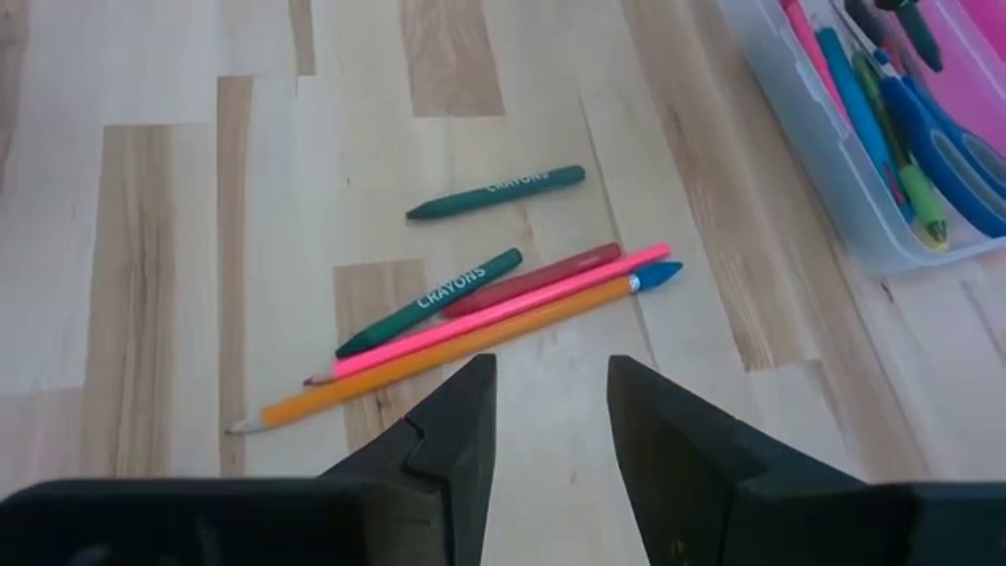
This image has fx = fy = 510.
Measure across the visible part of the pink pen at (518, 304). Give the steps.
Physical size ≈ 17.1 cm
Edges: (306, 381), (670, 250)
Size in the image = sqrt((670 - 306)^2 + (381 - 250)^2) = 387 px
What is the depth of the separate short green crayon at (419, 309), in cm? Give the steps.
Physical size ≈ 8.8 cm
Edges: (336, 357), (520, 253)
Size in the image = sqrt((520 - 336)^2 + (357 - 253)^2) = 211 px
Distance = focal length * physical size / size in the image = 510 * 8.8 / 211 = 21.3 cm
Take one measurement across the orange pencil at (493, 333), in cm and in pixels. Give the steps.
Physical size ≈ 20.1 cm
Edges: (229, 432), (679, 264)
Size in the image = sqrt((679 - 229)^2 + (432 - 264)^2) = 480 px
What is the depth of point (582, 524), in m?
0.197
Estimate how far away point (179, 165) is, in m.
0.215
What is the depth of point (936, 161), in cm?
26.4
